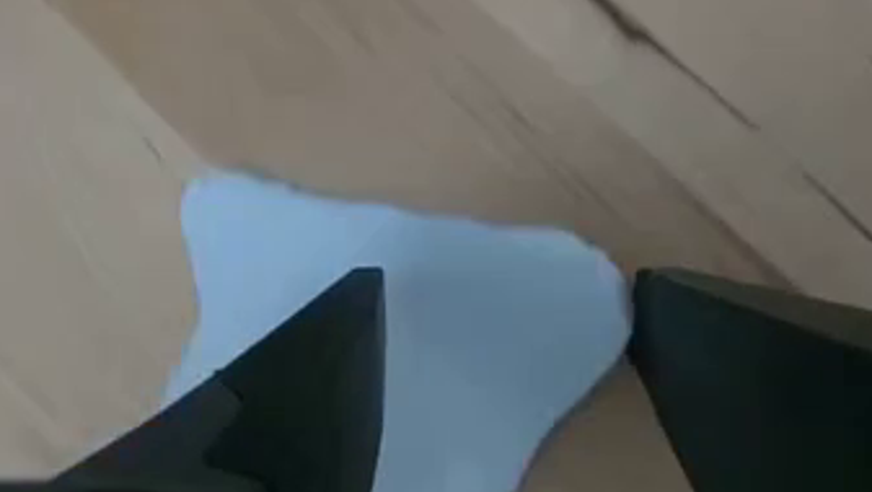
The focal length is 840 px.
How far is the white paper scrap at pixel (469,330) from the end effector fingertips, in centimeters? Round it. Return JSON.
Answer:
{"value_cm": 1}
